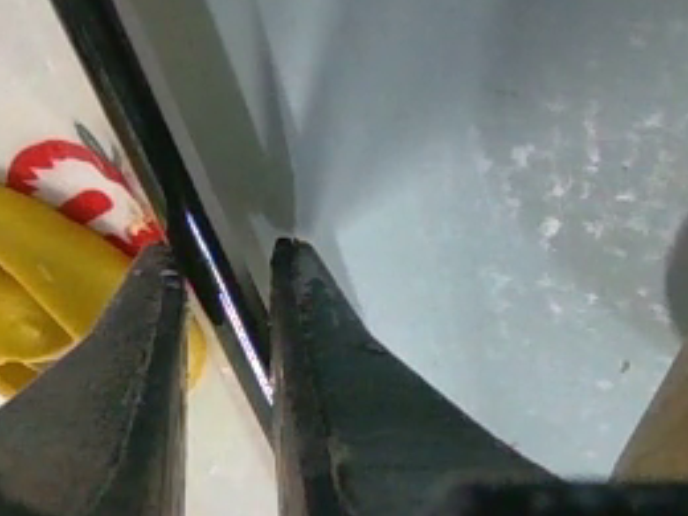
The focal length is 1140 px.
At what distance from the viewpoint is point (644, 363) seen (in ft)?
0.489

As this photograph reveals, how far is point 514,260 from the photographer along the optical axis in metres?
0.142

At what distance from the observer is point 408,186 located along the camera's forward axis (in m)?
0.137

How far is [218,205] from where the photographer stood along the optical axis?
148 millimetres

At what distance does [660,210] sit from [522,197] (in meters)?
0.015

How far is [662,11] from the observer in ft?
0.348

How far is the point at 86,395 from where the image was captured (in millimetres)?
92

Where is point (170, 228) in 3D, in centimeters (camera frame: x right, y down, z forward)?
(-2.2, -0.4, 14.5)

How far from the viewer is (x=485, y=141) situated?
0.126 m

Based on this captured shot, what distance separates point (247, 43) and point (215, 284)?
3.8 cm

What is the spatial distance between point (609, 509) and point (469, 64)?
8.8 centimetres

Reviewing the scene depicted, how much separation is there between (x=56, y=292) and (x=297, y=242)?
4.2cm

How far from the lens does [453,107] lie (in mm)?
124

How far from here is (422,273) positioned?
150 mm

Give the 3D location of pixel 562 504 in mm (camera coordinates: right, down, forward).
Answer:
(6, 7, 36)

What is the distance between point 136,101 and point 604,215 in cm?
5.5

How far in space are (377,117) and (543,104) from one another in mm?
20

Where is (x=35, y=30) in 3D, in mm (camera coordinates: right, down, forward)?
(-37, -27, 132)
